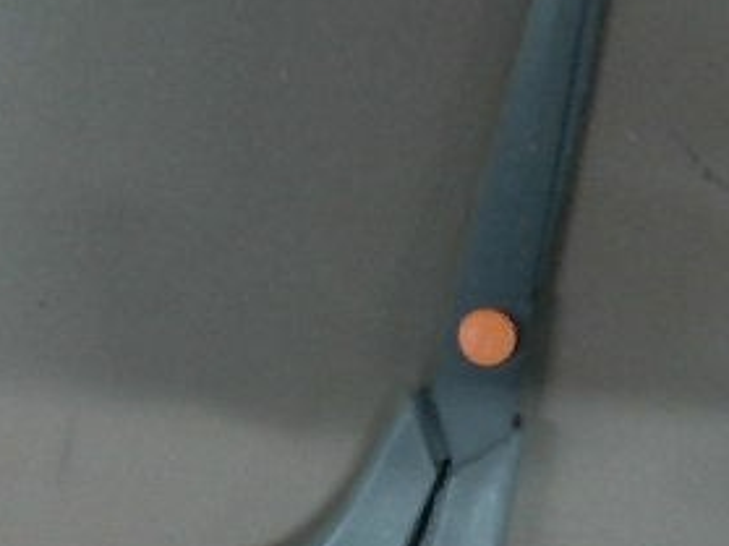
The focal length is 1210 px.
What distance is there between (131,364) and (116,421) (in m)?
0.011

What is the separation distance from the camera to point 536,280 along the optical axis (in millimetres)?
198

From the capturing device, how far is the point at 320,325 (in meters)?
0.208

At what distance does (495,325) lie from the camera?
0.199 metres

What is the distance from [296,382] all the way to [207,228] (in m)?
0.030

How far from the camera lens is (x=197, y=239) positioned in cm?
21.0

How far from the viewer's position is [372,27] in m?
0.198

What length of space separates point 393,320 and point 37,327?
0.062 m

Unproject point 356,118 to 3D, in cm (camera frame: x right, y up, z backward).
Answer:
(-0.1, 2.5, -20.1)

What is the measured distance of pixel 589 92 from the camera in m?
0.193

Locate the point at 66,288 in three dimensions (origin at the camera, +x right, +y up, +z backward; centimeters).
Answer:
(-5.0, -0.3, -21.5)

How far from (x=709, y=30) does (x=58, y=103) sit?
0.351ft

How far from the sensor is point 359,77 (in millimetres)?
200

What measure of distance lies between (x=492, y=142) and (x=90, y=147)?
6.7cm

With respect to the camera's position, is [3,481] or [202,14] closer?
[202,14]

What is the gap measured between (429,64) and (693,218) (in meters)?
0.050

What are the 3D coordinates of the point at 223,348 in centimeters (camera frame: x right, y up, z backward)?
(-2.4, -1.3, -21.2)

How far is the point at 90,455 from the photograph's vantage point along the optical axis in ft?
0.720

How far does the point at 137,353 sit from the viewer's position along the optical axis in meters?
0.215
